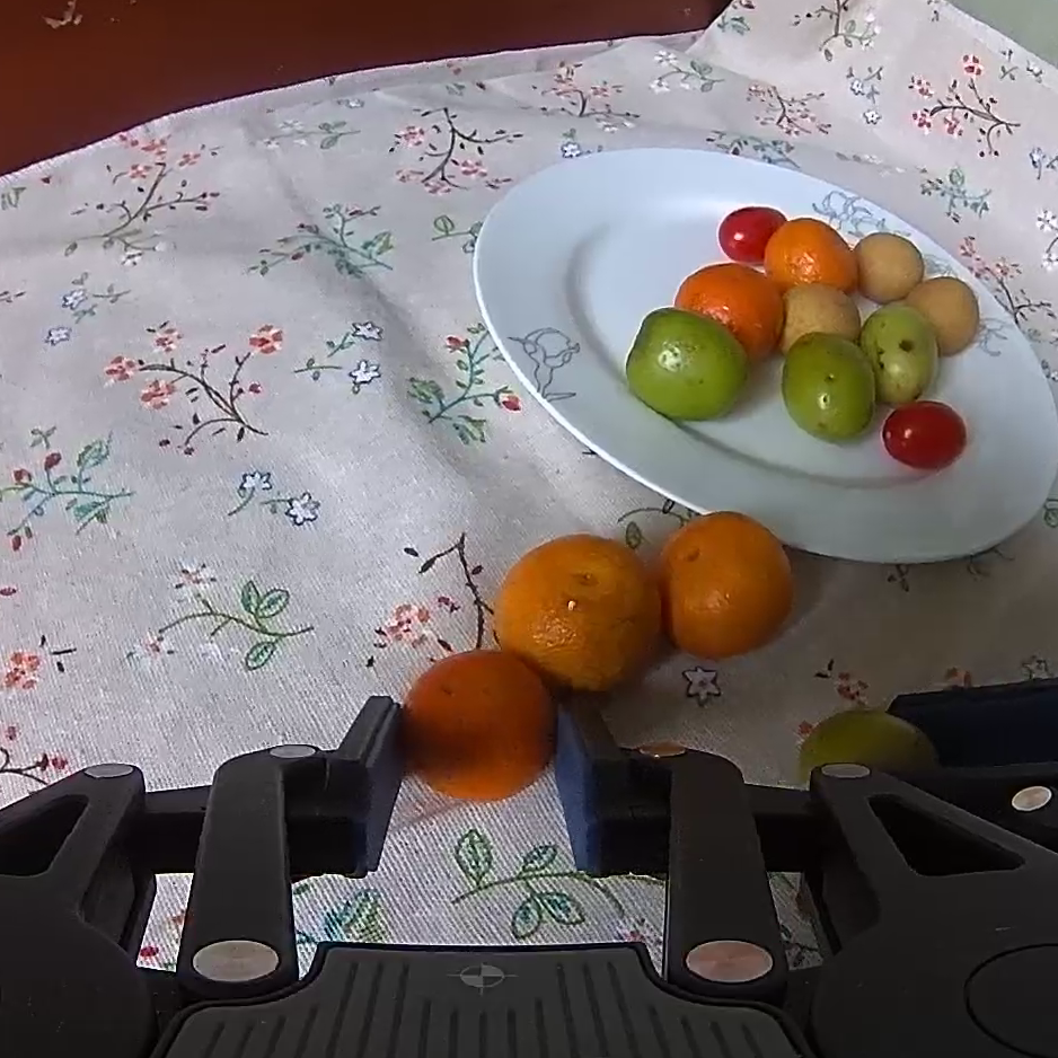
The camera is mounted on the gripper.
In the camera's frame, what displacement brings the plate @ (592, 245) to where the green lime @ (686, 362) is? Give left/right, up/down and forward/back.
[1] right: 1.5 centimetres, down: 5.3 centimetres, back: 6.7 centimetres [2] right: 1.5 centimetres, up: 5.3 centimetres, back: 6.7 centimetres
Answer: [1]
Compared with 2 centimetres, is the green lime @ (686, 362) wider?
[1] No [2] Yes
Answer: [2]
